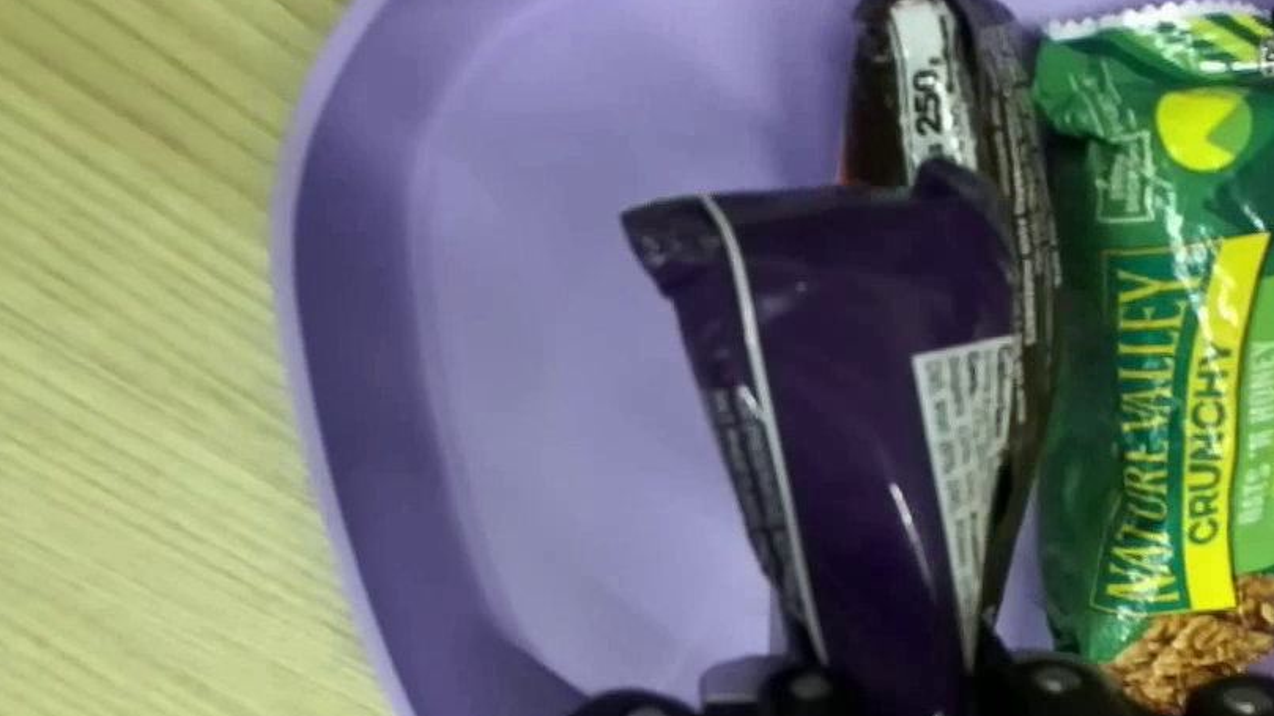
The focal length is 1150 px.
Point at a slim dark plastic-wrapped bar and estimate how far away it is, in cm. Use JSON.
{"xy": [836, 287], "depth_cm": 12.3}
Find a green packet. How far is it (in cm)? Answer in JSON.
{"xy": [1186, 90], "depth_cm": 17.5}
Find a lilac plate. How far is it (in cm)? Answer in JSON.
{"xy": [542, 90], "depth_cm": 19.1}
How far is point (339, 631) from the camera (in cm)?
23.4
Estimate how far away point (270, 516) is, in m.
0.222
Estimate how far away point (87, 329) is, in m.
0.205
